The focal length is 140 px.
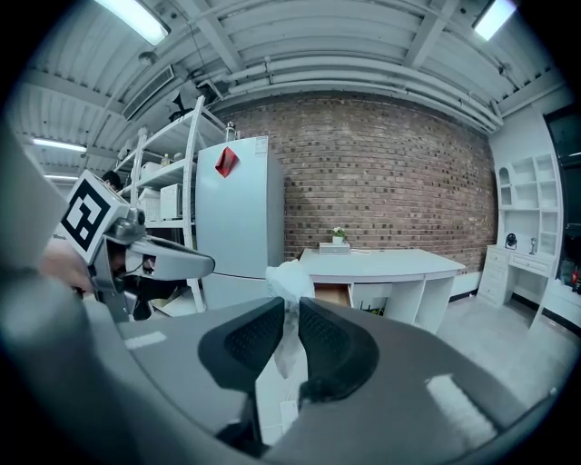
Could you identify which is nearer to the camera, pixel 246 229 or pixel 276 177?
pixel 246 229

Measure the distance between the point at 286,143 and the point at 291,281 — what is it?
1.484 metres

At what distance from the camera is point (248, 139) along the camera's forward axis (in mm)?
698

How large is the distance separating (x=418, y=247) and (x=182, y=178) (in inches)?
92.70

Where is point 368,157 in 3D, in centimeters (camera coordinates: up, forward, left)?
(71.5, 115.1, -72.6)

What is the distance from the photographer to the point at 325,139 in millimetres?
1199

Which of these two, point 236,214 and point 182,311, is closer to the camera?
point 236,214

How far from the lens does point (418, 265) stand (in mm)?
709

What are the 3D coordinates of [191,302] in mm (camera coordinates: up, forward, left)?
(-727, 1090, 1031)

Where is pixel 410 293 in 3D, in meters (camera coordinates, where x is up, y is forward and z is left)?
(-0.465, 0.771, -0.859)

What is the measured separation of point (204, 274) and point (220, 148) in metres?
0.889

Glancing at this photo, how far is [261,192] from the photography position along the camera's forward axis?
2.356 ft

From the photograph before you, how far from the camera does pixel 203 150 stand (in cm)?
74.6

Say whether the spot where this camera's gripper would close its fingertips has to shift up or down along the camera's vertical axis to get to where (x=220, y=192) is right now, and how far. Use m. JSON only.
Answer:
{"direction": "up", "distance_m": 0.285}

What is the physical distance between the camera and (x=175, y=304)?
101.1cm

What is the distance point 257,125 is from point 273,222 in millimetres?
1224

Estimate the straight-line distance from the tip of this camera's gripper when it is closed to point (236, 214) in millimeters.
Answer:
731

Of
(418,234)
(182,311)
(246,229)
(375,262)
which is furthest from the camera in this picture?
(418,234)

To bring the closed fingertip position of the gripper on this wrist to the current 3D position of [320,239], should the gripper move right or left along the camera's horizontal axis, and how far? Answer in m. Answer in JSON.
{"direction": "right", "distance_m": 0.268}

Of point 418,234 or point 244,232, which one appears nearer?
point 244,232

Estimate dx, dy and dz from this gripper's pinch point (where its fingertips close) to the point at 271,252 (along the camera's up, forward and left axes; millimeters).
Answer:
(-87, 737, 130)

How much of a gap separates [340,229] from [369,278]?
1.663 feet

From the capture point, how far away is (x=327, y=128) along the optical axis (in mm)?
1183

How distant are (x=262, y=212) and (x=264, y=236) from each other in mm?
134

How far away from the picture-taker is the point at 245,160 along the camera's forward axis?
0.711 metres

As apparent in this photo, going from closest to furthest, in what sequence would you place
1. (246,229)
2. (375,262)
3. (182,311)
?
(246,229)
(375,262)
(182,311)

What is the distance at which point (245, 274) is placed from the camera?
0.775 m
